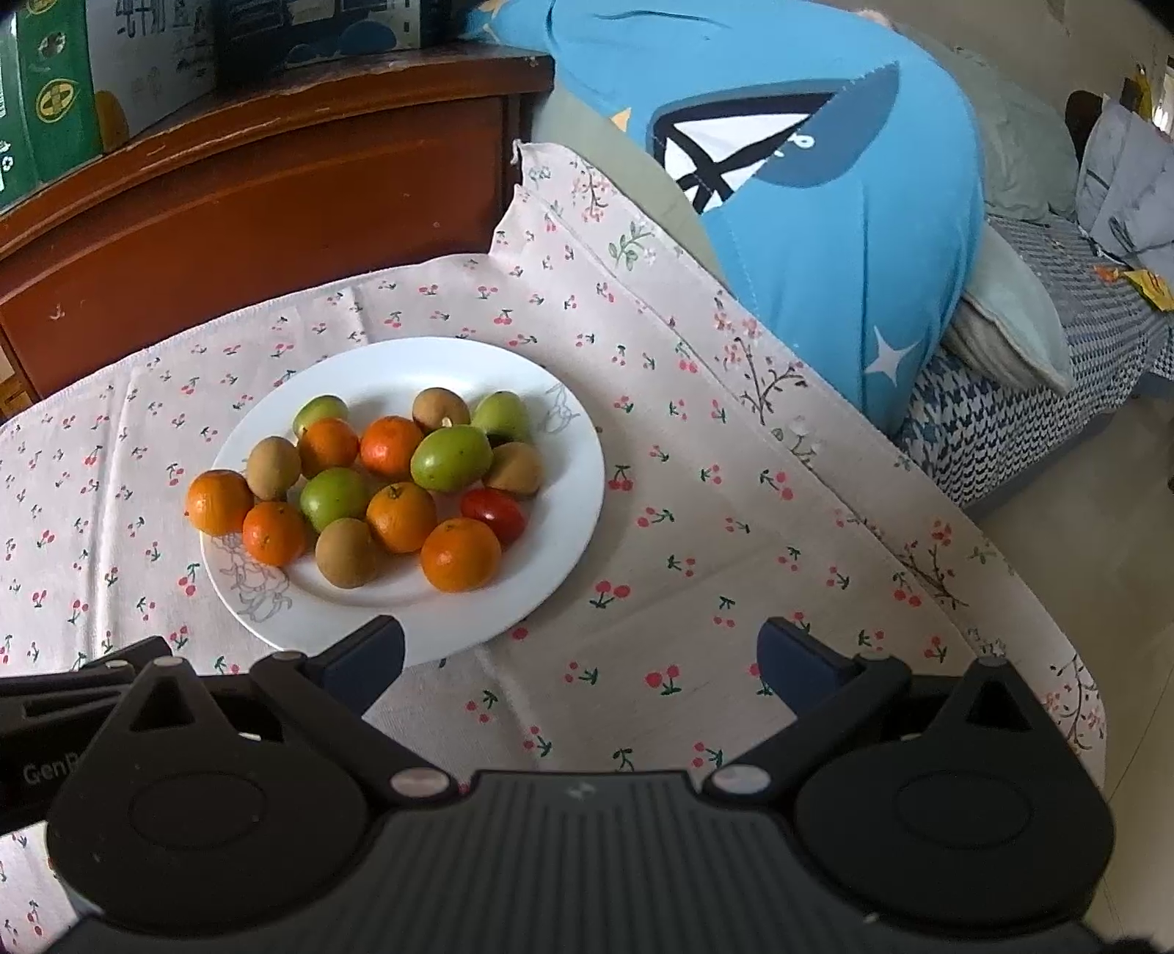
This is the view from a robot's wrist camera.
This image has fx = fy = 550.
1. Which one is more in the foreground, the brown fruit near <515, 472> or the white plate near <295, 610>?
The white plate
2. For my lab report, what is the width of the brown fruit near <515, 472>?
24 mm
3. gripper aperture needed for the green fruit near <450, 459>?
35 mm
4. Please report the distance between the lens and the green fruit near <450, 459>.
225 mm
